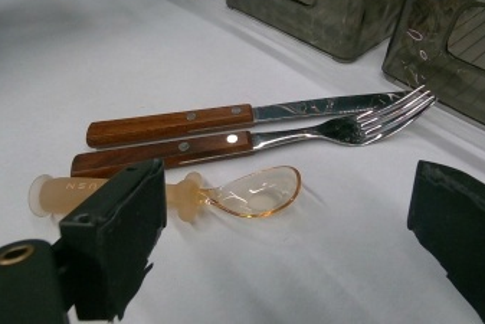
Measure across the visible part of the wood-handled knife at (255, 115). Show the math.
Physical size ≈ 18.4 cm
Endpoints: (87, 135), (394, 99)
Size in pixels = √((394 − 87)² + (135 − 99)²) = 309 px
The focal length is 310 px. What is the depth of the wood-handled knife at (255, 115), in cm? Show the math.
Distance from the camera = focal length × physical size / size in pixels = 310 × 18.4 / 309 = 18.5 cm
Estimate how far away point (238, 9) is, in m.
0.289
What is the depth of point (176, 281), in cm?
13.1
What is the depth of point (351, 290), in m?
0.125
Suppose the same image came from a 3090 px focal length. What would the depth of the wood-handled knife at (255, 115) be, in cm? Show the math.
Distance from the camera = focal length × physical size / size in pixels = 3090 × 18.4 / 309 = 184.0 cm
